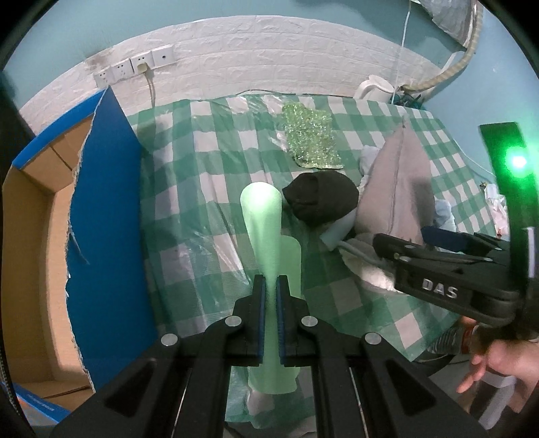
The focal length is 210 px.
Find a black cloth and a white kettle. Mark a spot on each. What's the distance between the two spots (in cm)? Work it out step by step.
Black cloth: at (320, 196), depth ≈ 18.4 cm
White kettle: at (377, 89), depth ≈ 58.7 cm
Difference in the image plane ≈ 63.1 cm
Depth difference = 58.7 - 18.4 = 40.3 cm
Total distance = √(difference in the image plane² + depth difference²) = √(63.1² + 40.3²) = 74.9 cm
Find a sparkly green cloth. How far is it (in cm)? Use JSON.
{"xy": [307, 128], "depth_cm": 25.5}
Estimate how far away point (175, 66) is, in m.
0.528
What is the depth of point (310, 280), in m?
0.197
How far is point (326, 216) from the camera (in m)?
0.191
